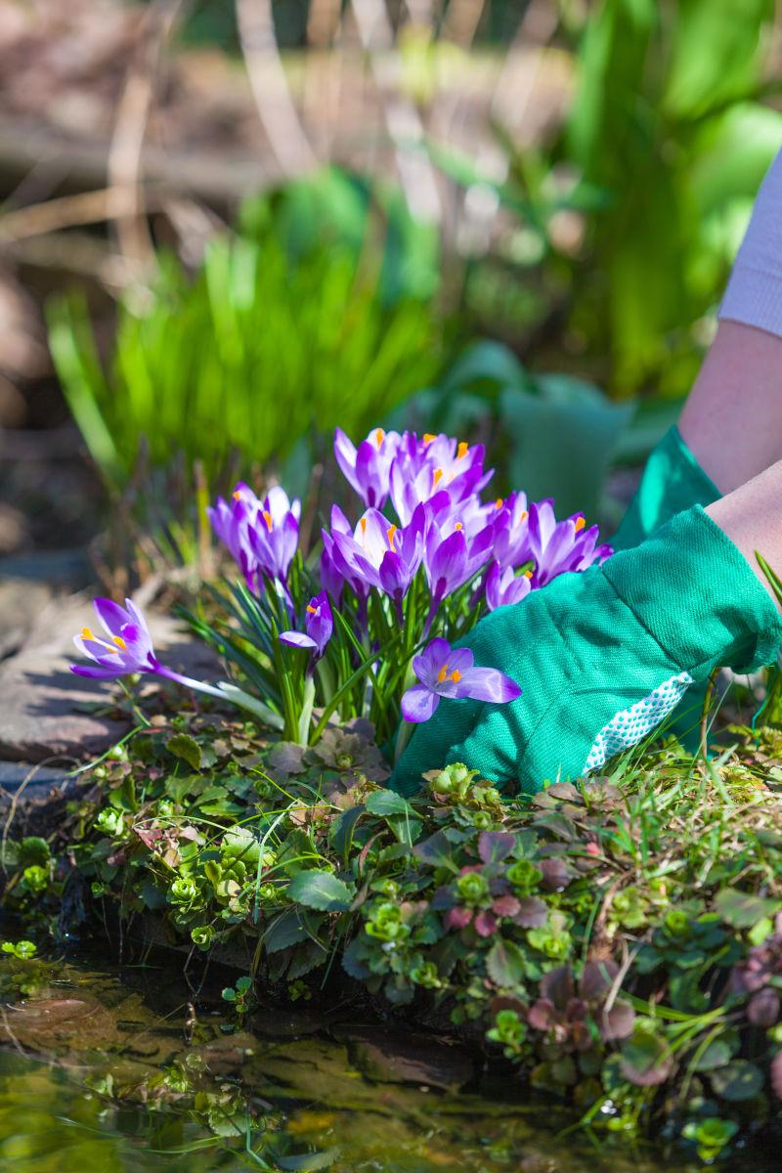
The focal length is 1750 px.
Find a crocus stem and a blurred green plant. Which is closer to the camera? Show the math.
Crocus stem: at (227, 696), depth ≈ 67.5 cm
Blurred green plant: at (257, 336), depth ≈ 104.3 cm
Comparison: 67.5 < 104.3
Closer: crocus stem
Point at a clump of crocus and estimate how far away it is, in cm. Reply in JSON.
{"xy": [366, 592], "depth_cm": 65.3}
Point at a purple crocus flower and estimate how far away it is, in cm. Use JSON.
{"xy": [124, 647], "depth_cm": 64.3}
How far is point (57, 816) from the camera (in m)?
0.705
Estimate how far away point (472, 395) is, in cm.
99.4
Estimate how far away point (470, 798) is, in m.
0.618
